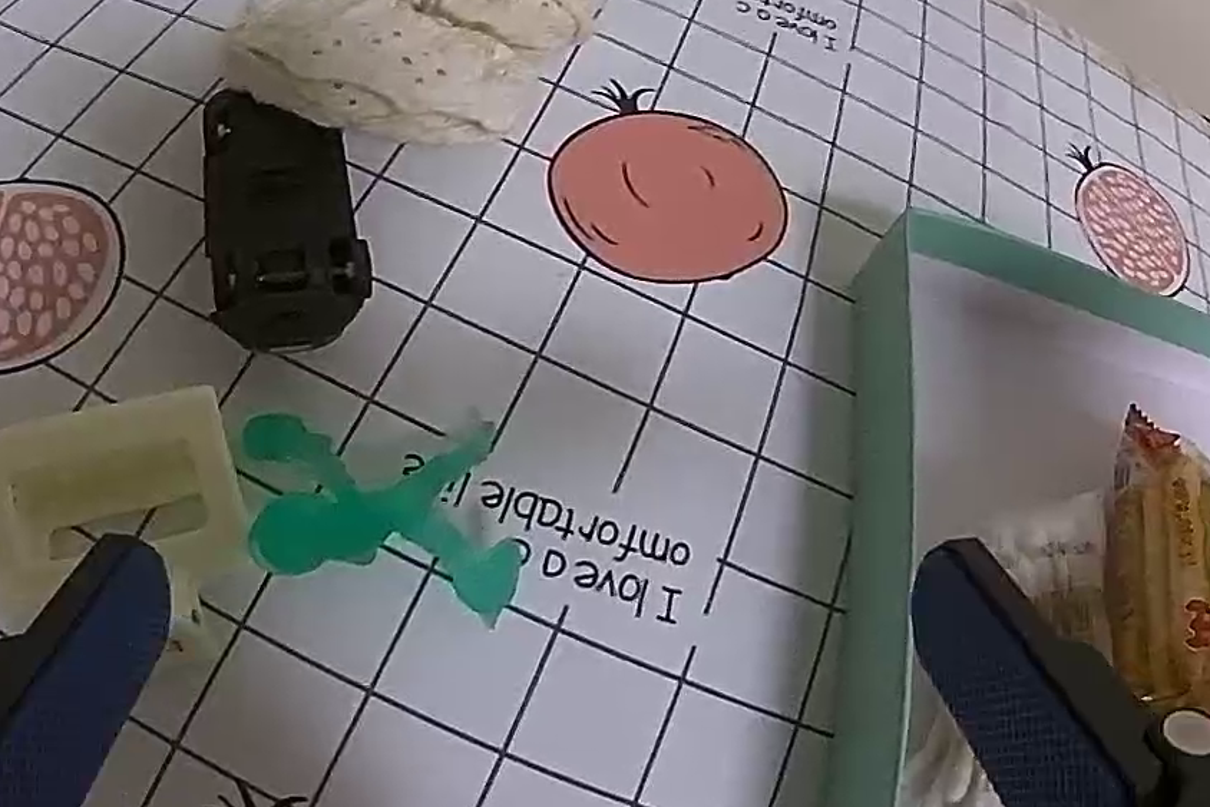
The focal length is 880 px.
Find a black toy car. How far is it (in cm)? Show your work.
Location: (283, 241)
Endpoints: (204, 223), (356, 219)
Apparent span = √((356 - 204)² + (223 - 219)²) = 152 px
Actual span ≈ 3.4 cm
Distance from the camera = focal length × actual span / apparent span = 880 × 3.4 / 152 = 19.7 cm
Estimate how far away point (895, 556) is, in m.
0.170
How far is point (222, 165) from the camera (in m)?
0.193
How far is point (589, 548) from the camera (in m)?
0.185
